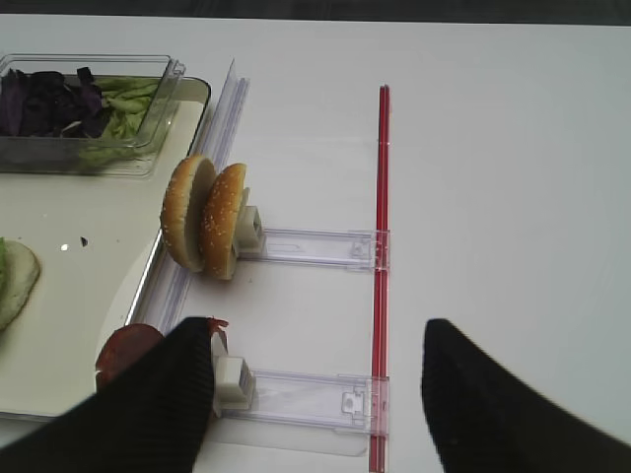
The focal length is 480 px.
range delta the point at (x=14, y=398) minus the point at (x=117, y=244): -7.9 centimetres
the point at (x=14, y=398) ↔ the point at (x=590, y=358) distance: 41.3 centimetres
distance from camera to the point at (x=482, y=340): 36.0 centimetres
